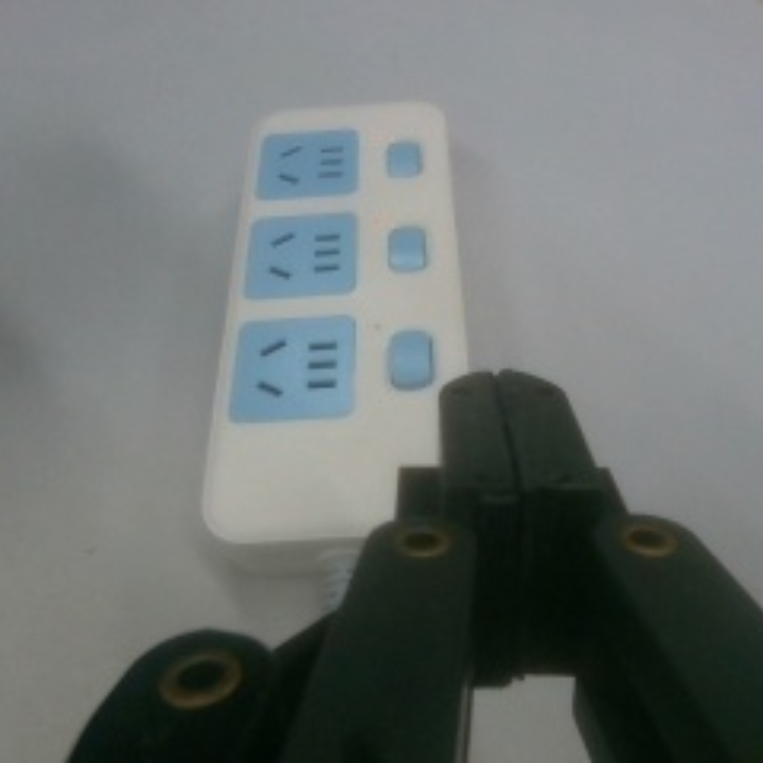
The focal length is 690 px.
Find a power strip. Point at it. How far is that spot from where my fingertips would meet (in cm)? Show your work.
Where the fingertips would meet: at (489, 421), depth ≈ 11.2 cm
Power strip: at (344, 351), depth ≈ 19.6 cm
Ahead = object depth − fingertip depth = 19.6 − 11.2 = 8.4 cm
Right of the fingertips ≈ -3.4 cm
Down from the fingertips ≈ -1.5 cm
Straight-line distance = √(ahead² + right² + down²) = √(8.4² + (-3.4)² + (-1.5)²) = 9.2 cm
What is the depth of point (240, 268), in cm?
21.4
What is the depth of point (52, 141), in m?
0.292
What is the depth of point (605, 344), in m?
0.229
